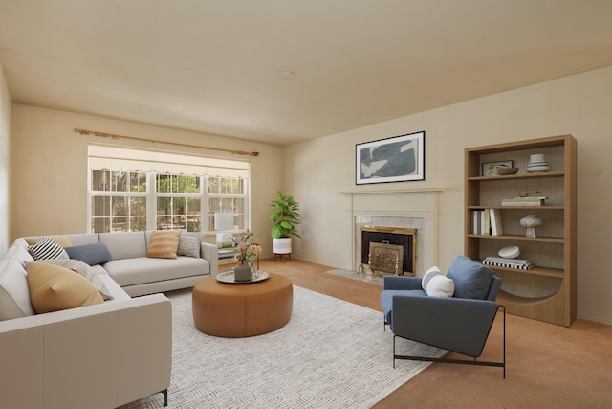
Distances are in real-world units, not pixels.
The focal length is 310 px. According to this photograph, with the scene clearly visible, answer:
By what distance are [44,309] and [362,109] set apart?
4224 mm

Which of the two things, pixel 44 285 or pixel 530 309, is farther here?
pixel 530 309

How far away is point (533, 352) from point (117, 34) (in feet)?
14.5

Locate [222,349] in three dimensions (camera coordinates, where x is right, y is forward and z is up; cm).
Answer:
(-73, 271, -125)

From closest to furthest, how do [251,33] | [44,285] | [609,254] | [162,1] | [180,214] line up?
[44,285]
[162,1]
[251,33]
[609,254]
[180,214]

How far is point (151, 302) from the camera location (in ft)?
6.23

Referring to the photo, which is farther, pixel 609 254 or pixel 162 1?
pixel 609 254

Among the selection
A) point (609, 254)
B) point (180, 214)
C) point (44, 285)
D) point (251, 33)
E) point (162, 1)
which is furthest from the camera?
point (180, 214)

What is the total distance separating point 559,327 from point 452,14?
3.20 m

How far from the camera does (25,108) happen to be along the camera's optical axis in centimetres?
446

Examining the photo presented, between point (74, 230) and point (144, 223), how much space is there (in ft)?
3.40

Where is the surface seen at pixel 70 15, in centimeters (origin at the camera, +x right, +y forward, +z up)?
(-179, 237, 143)

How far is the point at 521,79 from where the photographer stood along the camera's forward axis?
3.58 metres

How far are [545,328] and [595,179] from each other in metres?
1.68

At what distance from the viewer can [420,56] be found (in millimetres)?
2996

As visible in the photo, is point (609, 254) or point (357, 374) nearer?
point (357, 374)

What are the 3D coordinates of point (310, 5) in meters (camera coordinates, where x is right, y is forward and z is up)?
(0.03, 2.23, 1.43)

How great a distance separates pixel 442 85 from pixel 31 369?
4.35 m

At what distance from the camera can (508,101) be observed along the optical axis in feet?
12.9

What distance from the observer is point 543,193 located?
144 inches

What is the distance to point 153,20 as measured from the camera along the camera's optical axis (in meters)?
2.41

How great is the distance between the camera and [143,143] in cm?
545

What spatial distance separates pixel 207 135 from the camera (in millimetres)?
6215
